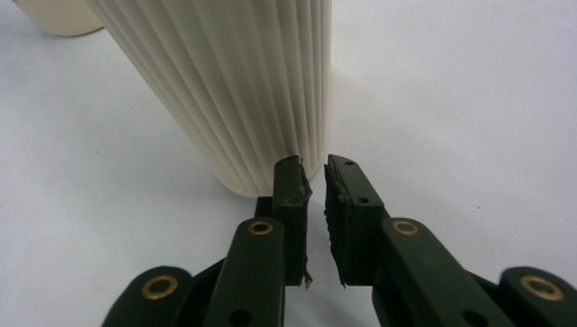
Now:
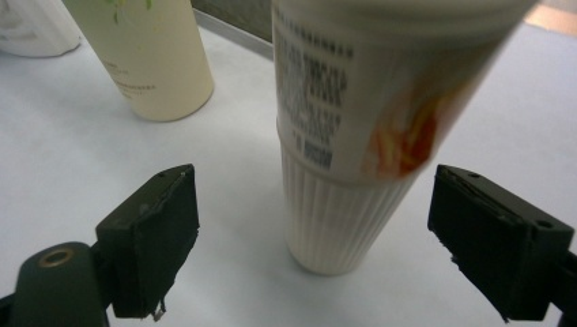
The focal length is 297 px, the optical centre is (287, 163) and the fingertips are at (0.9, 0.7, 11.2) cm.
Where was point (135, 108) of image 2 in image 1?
[38, 22]
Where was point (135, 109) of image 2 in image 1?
[38, 24]
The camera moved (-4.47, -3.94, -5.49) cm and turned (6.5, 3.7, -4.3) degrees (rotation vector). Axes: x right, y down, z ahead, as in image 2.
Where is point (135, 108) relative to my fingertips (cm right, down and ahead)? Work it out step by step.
In image 1: (38, 22)
Lens distortion: small
Without the rotation = (38, 22) rotated by (-6.5, -3.7, 4.3) degrees = (28, 36)
Disparity in x = 28 - 135 = -107 px
Pixels from centre = 28 - 287 = -259 px
Depth = (focal length * move right - pixels from centre * move ahead) / disparity = (297 * (-4.47) - (-259) * (-5.49)) / (-107) = (-1327.59 - 1421.91) / (-107) = -2749.5 / (-107) = 25.7 cm
Right of the camera ≈ -13.3 cm
Down from the camera ≈ -4.8 cm
Offset = (right, down, depth) - fingertips = (-13.3, -4.8, 25.7) - (0.9, 0.7, 11.2) = (-14.2, -5.5, 14.5) cm
Is that point where the fingertips would close? no
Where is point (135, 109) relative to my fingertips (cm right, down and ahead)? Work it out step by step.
In image 1: (38, 24)
Lens distortion: small
Without the rotation = (38, 24) rotated by (-6.5, -3.7, 4.3) degrees = (27, 38)
Disparity in x = 27 - 135 = -108 px
Pixels from centre = 27 - 287 = -260 px
Depth = (focal length * move right - pixels from centre * move ahead) / disparity = (297 * (-4.47) - (-260) * (-5.49)) / (-108) = (-1327.59 - 1427.4) / (-108) = -2754.99 / (-108) = 25.5 cm
Right of the camera ≈ -13.2 cm
Down from the camera ≈ -4.6 cm
Offset = (right, down, depth) - fingertips = (-13.2, -4.6, 25.5) - (0.9, 0.7, 11.2) = (-14.1, -5.3, 14.3) cm
Is that point where the fingertips would close? no
